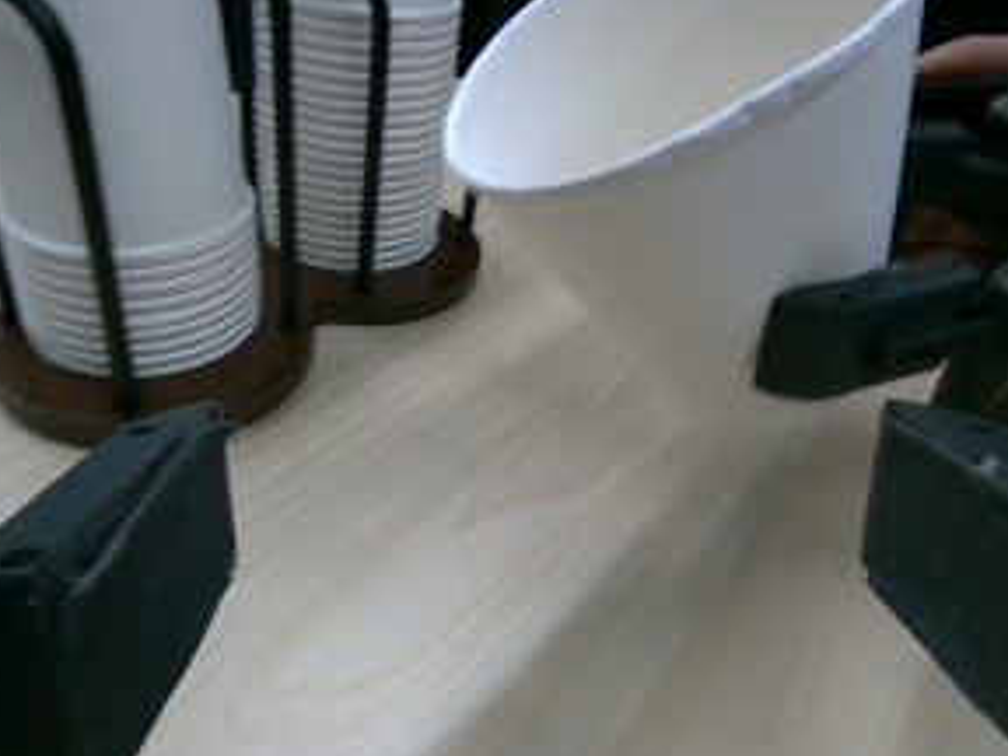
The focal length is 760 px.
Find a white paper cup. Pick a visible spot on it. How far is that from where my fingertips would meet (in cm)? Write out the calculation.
Where the fingertips would meet: at (554, 432), depth ~ 11.4 cm
White paper cup: at (677, 141), depth ~ 10.6 cm
Forward = object depth - fingertip depth = 10.6 - 11.4 = -0.8 cm
Right of the fingertips ~ 1.7 cm
Down from the fingertips ~ -4.1 cm
Total distance = sqrt(forward**2 + right**2 + down**2) = sqrt((-0.8)**2 + 1.7**2 + (-4.1)**2) = 4.5 cm
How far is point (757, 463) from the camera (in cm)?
26.8
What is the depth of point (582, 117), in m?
0.161
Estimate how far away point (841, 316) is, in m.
0.134
